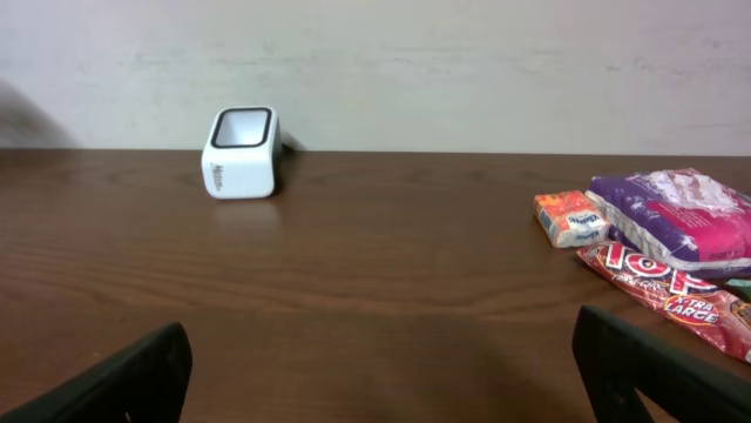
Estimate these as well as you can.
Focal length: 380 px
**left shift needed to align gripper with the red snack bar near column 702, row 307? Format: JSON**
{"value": false}

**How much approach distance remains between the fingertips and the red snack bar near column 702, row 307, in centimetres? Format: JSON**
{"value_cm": 16.9}

